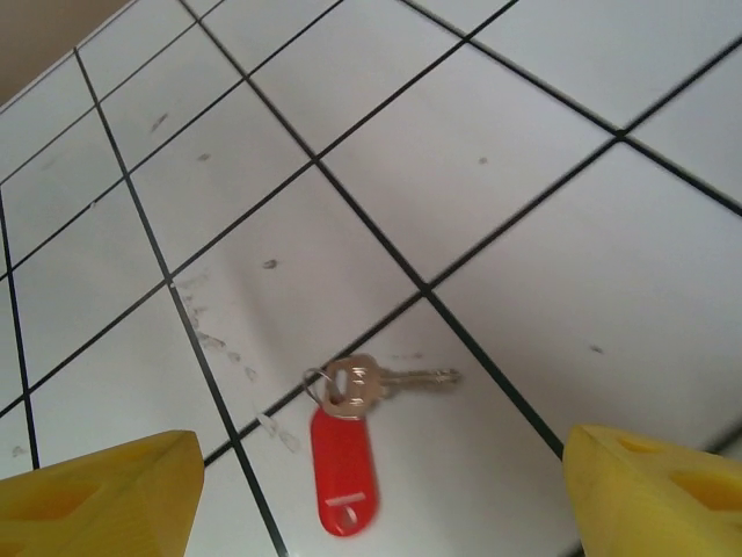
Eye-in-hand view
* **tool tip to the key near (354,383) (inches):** 3.4
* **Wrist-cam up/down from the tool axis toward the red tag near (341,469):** down
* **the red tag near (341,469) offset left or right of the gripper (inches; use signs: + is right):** -0.5
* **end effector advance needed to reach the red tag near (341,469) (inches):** 2.0
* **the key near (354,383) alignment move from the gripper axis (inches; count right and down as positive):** [-0.3, 1.7]
